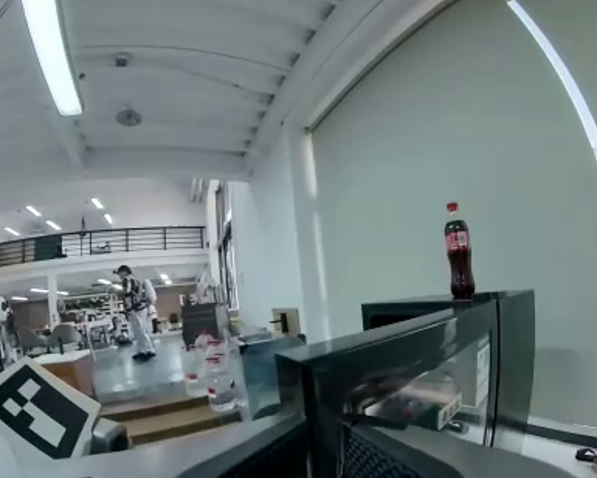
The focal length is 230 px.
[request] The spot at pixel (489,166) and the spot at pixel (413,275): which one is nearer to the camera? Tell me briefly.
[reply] It looks like the spot at pixel (489,166) is nearer.
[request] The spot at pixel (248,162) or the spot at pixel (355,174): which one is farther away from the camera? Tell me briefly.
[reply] The more distant is the spot at pixel (248,162).
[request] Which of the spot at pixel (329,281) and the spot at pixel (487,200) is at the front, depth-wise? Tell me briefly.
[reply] The spot at pixel (487,200) is nearer the lens.
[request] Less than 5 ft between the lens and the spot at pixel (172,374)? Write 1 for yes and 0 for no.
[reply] 0
